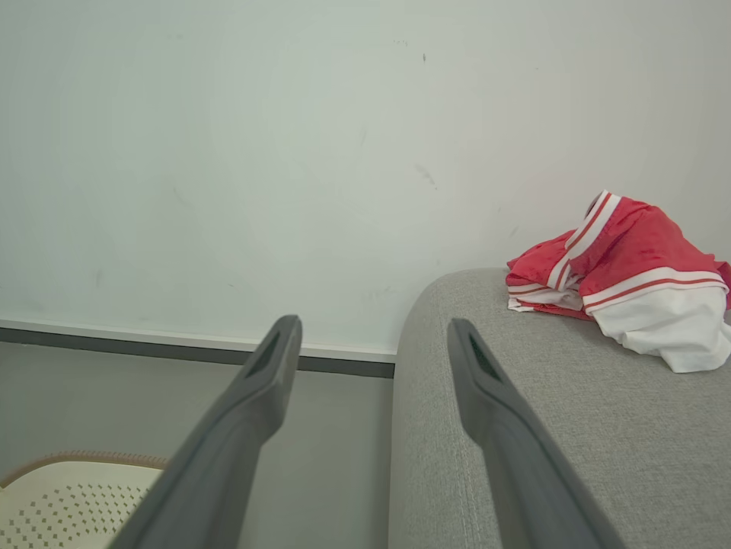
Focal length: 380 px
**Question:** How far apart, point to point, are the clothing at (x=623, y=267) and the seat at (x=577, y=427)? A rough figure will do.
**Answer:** approx 6 in

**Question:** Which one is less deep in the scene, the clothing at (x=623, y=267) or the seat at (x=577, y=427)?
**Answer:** It looks like the seat is nearer.

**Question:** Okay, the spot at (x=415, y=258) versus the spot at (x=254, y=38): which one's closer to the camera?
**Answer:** It looks like the spot at (x=254, y=38) is nearer.

